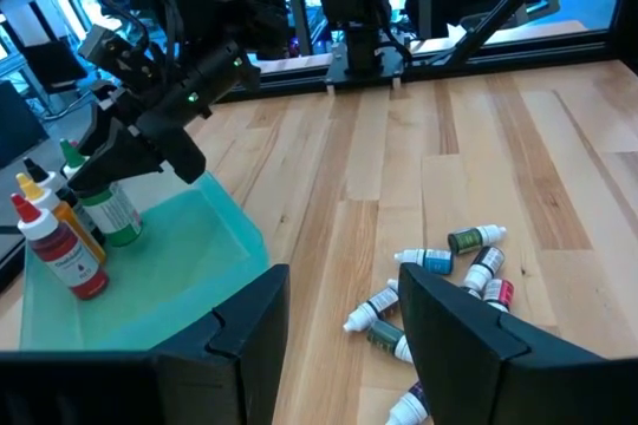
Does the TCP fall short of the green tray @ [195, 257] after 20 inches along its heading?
no

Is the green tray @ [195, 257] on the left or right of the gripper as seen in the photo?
In this image, the green tray @ [195, 257] sits on the gripper's left.

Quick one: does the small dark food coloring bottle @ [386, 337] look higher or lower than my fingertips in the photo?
The small dark food coloring bottle @ [386, 337] is lower in the photo.

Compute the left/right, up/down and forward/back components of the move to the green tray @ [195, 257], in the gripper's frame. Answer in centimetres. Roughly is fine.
Using the gripper's own axes, the move from the fingertips to the green tray @ [195, 257] is 13 centimetres left, 12 centimetres down and 26 centimetres forward.

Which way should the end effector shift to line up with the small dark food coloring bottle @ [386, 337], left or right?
To grasp the small dark food coloring bottle @ [386, 337], the jaws have to slide right.

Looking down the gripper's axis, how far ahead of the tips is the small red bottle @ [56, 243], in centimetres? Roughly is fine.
Projected onto the approach axis, the distance from the fingertips to the small red bottle @ [56, 243] comes to 21 centimetres.

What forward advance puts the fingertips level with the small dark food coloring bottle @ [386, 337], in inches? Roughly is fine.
The small dark food coloring bottle @ [386, 337] lies ahead of the gripper tips, along the gripper axis, by 5 inches.

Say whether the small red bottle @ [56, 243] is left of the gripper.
yes

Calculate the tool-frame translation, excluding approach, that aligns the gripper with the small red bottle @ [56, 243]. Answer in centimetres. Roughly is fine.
To center the small red bottle @ [56, 243] on the tool axis, the gripper moves 24 centimetres left and 8 centimetres down.

